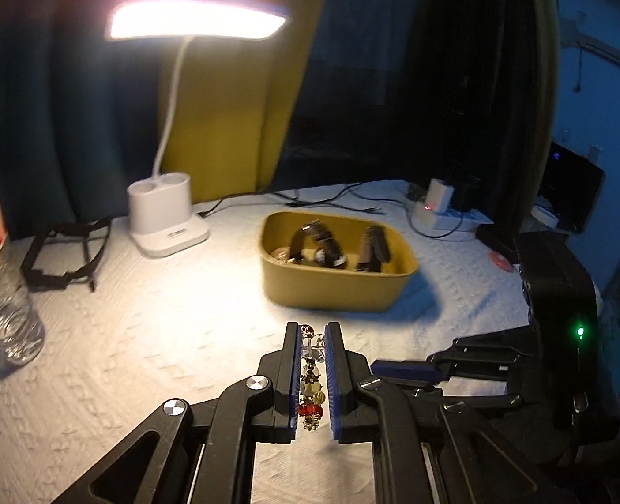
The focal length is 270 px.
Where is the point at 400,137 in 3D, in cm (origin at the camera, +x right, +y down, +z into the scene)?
(28.0, -35.6, 76.3)

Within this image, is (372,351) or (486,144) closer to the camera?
(372,351)

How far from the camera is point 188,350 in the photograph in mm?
202

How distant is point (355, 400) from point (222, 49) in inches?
16.41

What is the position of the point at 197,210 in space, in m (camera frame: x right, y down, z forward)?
(-0.181, -0.068, 0.411)

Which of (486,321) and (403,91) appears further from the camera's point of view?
(403,91)

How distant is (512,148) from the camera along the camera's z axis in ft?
2.437

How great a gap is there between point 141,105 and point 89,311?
29.3 centimetres

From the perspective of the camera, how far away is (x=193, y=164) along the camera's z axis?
390mm

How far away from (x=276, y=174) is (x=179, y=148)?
20.1 centimetres

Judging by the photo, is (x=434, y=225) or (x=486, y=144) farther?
(x=486, y=144)

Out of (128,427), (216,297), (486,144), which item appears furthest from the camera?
(486,144)

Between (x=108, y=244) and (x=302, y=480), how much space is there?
35.5 cm

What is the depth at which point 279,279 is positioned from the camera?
0.246 metres

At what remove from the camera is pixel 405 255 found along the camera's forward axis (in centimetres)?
29.6

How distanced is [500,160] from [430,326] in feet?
2.945

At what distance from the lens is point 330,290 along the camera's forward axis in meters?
0.251

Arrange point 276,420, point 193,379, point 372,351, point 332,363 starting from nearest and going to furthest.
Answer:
point 276,420
point 332,363
point 193,379
point 372,351

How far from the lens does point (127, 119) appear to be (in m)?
0.298

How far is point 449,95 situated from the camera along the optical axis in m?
0.837

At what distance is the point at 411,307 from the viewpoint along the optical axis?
0.291 metres

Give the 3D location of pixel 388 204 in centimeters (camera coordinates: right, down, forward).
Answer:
(16.4, -10.1, 55.2)

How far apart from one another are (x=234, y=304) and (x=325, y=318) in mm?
91
